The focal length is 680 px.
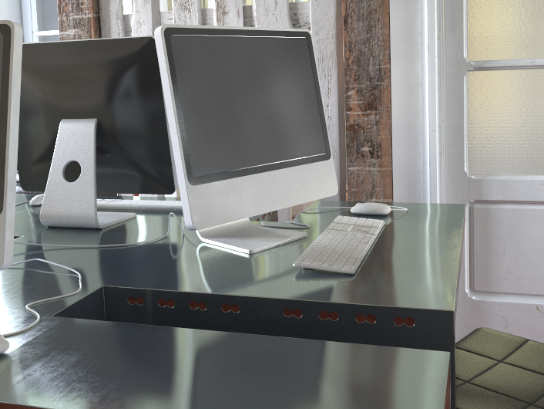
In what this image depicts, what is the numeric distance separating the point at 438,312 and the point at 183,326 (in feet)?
1.46

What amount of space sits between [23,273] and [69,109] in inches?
21.8

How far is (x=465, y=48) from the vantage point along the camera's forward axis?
2542 millimetres

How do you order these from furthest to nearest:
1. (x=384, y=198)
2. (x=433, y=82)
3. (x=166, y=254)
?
1. (x=384, y=198)
2. (x=433, y=82)
3. (x=166, y=254)

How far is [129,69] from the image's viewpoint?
5.54 ft

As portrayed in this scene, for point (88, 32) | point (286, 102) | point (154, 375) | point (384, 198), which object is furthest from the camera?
point (88, 32)

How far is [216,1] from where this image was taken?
277cm

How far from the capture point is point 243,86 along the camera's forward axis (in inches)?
58.4

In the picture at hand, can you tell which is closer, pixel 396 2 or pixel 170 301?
pixel 170 301

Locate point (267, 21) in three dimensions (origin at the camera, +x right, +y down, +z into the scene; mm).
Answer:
(-17, -745, 2728)

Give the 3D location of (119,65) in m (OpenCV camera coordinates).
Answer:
(-0.39, -0.35, 1.69)

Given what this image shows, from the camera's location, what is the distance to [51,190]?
176cm

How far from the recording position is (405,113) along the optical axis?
2.60m

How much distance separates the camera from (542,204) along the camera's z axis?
259 centimetres

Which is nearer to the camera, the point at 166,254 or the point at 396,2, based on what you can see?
the point at 166,254

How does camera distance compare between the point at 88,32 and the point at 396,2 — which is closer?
the point at 396,2

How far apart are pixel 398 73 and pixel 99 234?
140 centimetres

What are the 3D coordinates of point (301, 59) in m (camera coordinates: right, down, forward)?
(0.07, -0.35, 1.64)

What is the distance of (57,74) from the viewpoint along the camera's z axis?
175 cm

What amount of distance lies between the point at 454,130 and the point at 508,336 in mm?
1104

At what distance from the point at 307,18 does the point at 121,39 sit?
3.91 feet

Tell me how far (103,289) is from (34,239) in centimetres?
47

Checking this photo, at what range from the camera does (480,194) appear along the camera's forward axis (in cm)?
262
